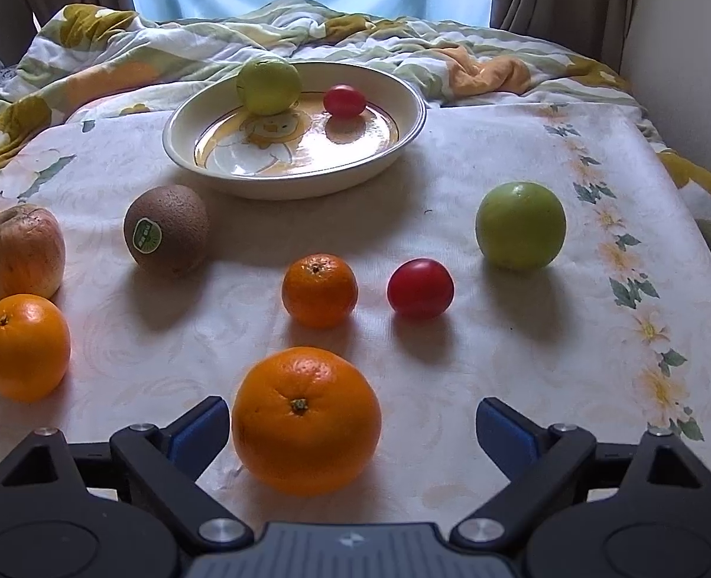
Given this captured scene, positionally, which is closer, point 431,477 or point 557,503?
point 557,503

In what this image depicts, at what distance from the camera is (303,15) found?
1049 mm

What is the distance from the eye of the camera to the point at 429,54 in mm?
808

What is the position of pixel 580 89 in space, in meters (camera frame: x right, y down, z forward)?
(0.500, -0.445, 0.815)

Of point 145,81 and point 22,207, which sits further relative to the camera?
point 145,81

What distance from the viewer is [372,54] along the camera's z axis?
912mm

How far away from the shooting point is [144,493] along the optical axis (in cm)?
6.7

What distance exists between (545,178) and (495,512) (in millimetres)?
299

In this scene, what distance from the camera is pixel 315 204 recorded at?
0.282 m

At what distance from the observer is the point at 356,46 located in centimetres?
96.8

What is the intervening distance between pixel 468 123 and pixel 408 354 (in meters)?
0.243

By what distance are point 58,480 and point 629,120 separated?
1.600 ft

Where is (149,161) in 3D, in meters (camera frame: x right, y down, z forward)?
(-0.172, -0.107, 0.330)

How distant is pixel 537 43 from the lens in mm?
1032

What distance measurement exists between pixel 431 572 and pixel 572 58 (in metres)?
1.244

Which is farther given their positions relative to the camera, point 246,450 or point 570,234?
point 570,234

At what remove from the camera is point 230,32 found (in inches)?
34.69
